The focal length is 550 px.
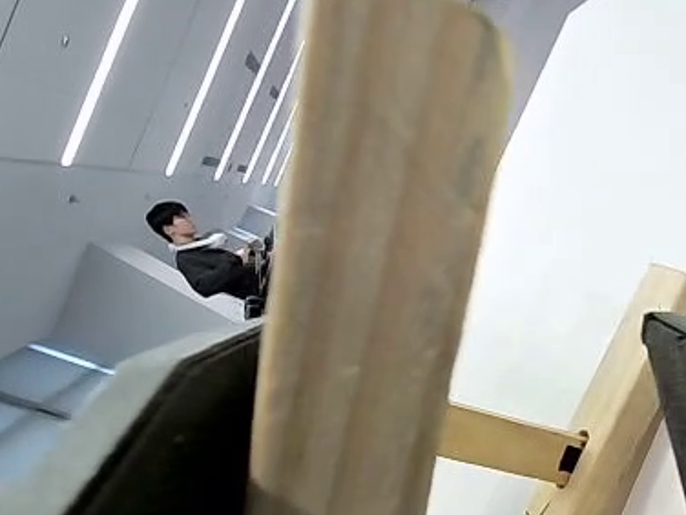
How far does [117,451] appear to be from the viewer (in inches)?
2.39

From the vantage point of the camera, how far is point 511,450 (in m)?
0.239

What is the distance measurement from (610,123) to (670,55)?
0.061 m

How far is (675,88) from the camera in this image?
1.040 ft

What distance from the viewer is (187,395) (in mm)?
68

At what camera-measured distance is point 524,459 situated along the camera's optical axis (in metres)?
0.239

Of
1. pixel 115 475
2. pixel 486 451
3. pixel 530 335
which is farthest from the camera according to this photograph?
pixel 530 335

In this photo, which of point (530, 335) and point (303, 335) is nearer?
point (303, 335)

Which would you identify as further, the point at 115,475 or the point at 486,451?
the point at 486,451

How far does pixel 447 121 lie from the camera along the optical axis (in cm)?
6.3

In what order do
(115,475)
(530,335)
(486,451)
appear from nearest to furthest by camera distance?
(115,475), (486,451), (530,335)

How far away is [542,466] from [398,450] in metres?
0.209

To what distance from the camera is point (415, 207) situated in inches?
2.45

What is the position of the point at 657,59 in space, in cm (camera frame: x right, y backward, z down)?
(21.3, -35.7, -13.6)

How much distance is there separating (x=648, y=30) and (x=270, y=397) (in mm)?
439

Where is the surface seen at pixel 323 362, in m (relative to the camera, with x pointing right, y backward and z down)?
(-0.002, -0.061, 0.011)

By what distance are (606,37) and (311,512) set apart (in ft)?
1.684

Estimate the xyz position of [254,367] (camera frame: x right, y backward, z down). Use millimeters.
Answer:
(-12, -78, 15)

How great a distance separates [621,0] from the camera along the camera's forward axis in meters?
0.461

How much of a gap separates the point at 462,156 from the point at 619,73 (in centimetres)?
42.0

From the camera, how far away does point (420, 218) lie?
0.204 ft

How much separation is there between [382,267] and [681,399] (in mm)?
54
